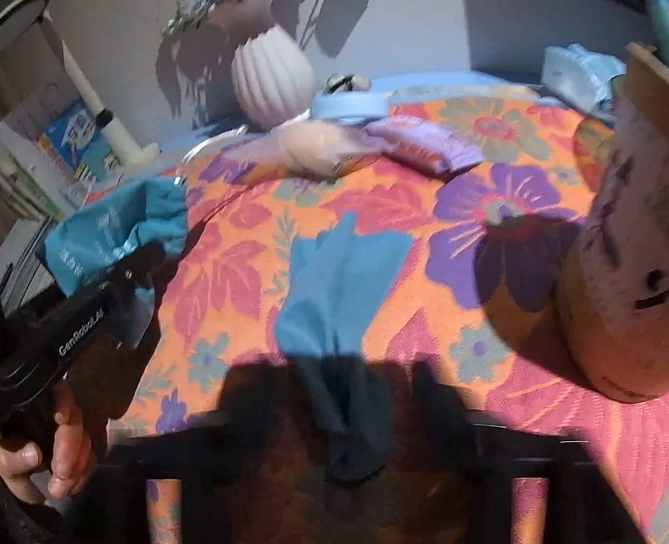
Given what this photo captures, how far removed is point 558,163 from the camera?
0.556ft

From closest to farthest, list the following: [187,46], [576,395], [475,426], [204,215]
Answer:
[475,426], [576,395], [204,215], [187,46]

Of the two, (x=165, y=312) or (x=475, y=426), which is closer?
(x=475, y=426)

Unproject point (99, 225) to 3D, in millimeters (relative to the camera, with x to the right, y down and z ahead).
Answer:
(-152, -31, 150)

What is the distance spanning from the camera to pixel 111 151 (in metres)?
0.471

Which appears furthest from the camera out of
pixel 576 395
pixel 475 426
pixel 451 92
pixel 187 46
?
pixel 187 46

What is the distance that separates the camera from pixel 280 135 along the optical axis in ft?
0.733

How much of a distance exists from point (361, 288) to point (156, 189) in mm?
151

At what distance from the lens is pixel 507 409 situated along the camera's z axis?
0.332 feet

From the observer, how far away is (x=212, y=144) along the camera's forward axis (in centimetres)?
36.7

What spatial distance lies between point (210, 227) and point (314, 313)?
0.141 m

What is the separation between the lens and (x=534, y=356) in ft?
0.358

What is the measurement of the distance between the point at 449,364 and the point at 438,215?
3.61 inches

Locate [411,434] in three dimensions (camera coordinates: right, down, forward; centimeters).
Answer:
(3.2, 6.7, 10.9)

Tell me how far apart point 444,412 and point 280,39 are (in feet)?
1.117

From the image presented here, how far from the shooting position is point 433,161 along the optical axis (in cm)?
18.1

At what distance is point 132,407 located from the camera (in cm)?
15.4

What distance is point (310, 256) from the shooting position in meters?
0.173

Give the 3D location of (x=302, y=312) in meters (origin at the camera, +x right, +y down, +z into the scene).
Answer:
(-0.016, 0.020, 0.149)

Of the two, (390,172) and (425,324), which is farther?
(390,172)

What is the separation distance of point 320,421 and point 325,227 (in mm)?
120

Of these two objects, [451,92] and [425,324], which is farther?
[451,92]

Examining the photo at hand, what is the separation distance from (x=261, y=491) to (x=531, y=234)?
0.195 meters
